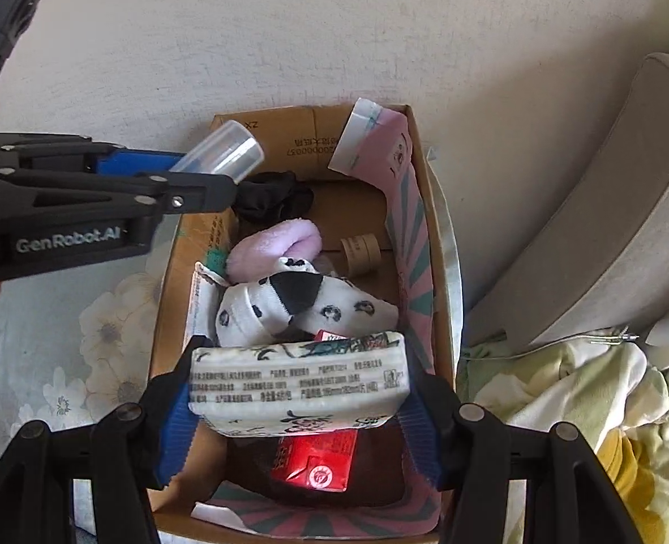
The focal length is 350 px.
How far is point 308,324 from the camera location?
215 millimetres

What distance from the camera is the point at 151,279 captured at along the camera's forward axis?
1.027 ft

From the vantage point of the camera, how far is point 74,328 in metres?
0.277

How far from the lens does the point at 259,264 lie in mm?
250

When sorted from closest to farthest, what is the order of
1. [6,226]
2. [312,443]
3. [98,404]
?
[6,226], [312,443], [98,404]

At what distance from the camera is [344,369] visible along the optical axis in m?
0.095

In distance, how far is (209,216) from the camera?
25.8 centimetres

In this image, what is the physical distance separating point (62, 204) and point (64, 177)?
1.2 centimetres

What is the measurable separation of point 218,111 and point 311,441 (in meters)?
0.282

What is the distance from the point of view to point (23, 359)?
25.0 cm

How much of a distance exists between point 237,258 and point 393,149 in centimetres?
15.8

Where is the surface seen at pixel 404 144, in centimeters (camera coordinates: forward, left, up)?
(26.5, -5.9, 10.2)

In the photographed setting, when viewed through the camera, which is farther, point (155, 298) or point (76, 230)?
point (155, 298)

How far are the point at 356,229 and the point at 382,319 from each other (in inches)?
4.87

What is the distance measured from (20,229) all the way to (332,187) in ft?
0.976

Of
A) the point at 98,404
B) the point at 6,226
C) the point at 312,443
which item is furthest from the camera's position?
the point at 98,404

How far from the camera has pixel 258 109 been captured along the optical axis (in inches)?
11.19

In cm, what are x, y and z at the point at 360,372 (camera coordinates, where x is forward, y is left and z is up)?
(9.5, -0.8, -2.8)

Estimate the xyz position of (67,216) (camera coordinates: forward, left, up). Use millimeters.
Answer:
(85, 84, 17)

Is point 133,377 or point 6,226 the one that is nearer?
point 6,226

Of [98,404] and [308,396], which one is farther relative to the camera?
[98,404]

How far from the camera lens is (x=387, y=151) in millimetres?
285

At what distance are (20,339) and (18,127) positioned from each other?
0.856 ft
